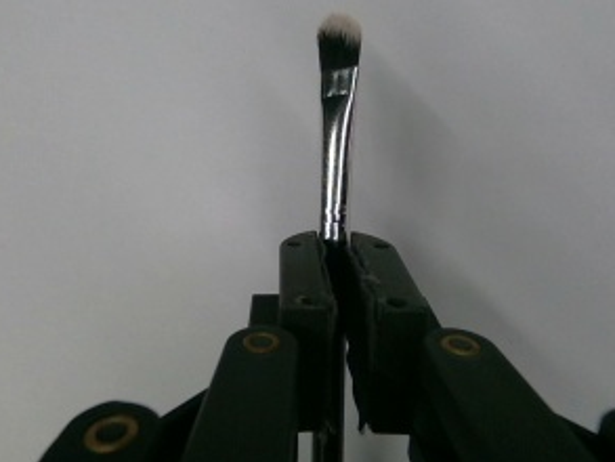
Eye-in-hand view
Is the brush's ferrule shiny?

Yes, it's shiny metal.

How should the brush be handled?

Hold it gently by the handle and avoid crushing the soft bristles.

Camera-to-spot at pixel [456, 40] range, in meters? Reply in plain English.

Maybe 0.146 m.

How much greater is the camera distance to the spot at pixel [464, 59] than to the spot at pixel [372, 311], in meters? Reply in plain English.

It's 0.071 m farther away.

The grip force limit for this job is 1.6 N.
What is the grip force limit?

The grip force limit is 1.6 N.

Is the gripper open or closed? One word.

Closed

What's the depth of the small brush at [336, 120] in this frame, in meters? Reply in plain English.

I'd estimate 0.089 m.

